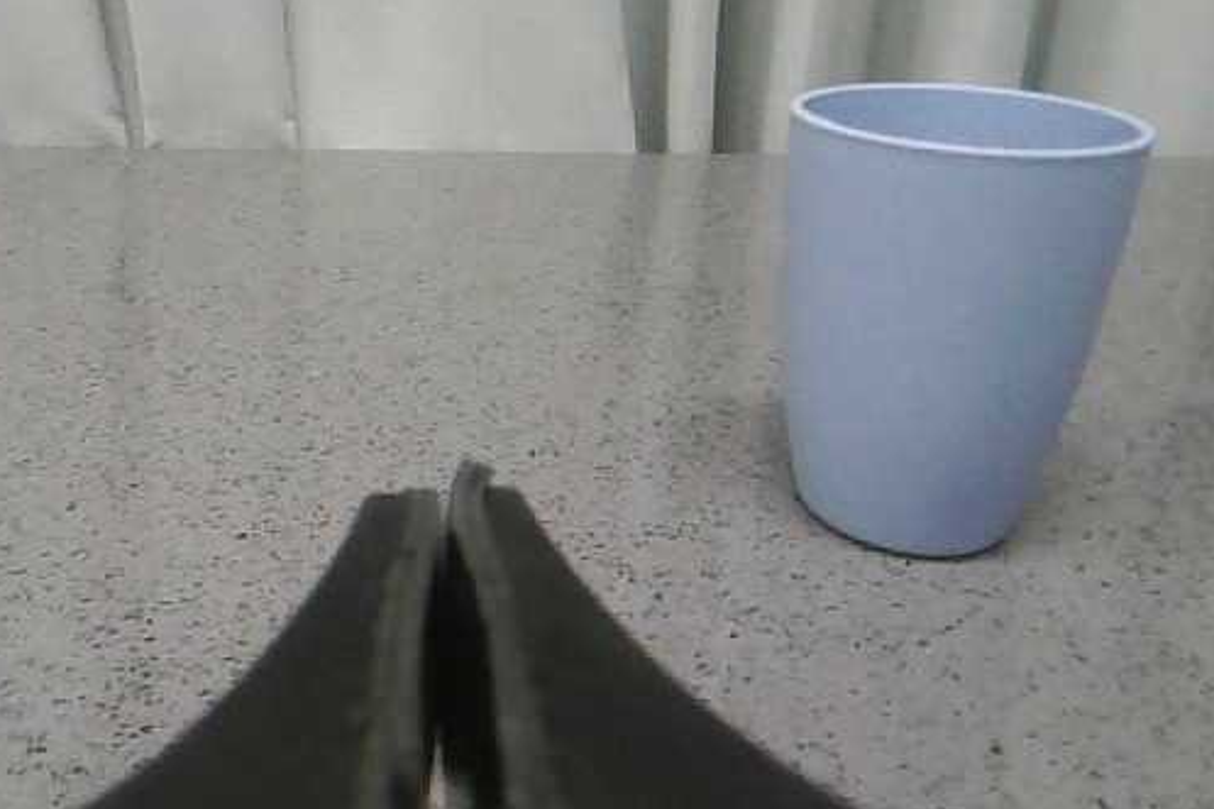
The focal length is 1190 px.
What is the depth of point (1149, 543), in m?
0.31
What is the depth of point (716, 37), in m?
0.69
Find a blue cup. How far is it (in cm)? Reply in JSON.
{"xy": [956, 216], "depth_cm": 25.6}
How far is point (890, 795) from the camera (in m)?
0.22
